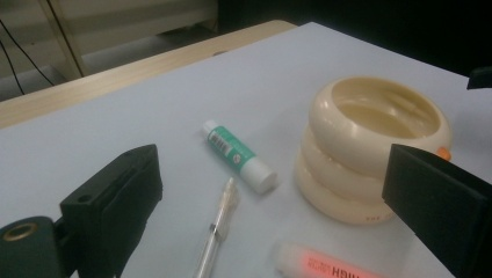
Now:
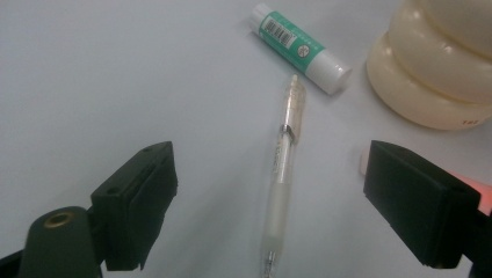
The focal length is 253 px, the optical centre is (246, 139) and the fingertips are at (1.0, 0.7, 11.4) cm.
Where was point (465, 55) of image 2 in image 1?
[349, 171]
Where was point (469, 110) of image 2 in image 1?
[368, 209]
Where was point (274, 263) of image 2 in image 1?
out of view
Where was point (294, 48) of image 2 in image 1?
[230, 156]
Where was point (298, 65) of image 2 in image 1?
[235, 169]
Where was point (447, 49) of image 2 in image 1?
[338, 165]
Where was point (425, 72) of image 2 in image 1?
[325, 180]
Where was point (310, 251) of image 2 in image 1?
out of view
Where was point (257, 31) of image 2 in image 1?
[206, 141]
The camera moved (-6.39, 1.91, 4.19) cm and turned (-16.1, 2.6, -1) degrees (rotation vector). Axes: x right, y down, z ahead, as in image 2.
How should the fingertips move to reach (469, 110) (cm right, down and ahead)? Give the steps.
Same point in image 1: (368, 209)
Lens distortion: small
Corrected for the turn = (368, 209) rotated by (16.1, -2.6, 1) degrees = (349, 137)
Disparity in x = 349 − 469 = -120 px
Pixels from centre = 349 − 246 = 103 px
Depth = (focal length × move right − pixels from centre × move ahead) ÷ disparity = (253 × (-6.39) − 103 × 4.19) ÷ (-120) = (-1616.67 − 431.57) ÷ (-120) = -2048.24 ÷ (-120) = 17.1 cm
Right of the camera ≈ 15.3 cm
Down from the camera ≈ -2.0 cm
From the fingertips = (right, down, depth) − fingertips = (15.3, -2.0, 17.1) − (1.0, 0.7, 11.4) = (14.3, -2.7, 5.7) cm
Between the fingers? no
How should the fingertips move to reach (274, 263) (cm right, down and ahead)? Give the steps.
Same point in image 1: out of view, so can't triangulate
Depth by eye ≈ 13.8 cm
Right of the camera ≈ 1.6 cm
Down from the camera ≈ 6.9 cm
From the fingertips = (right, down, depth) − fingertips = (1.6, 6.9, 13.8) − (1.0, 0.7, 11.4) = (0.6, 6.2, 2.4) cm
Between the fingers? no
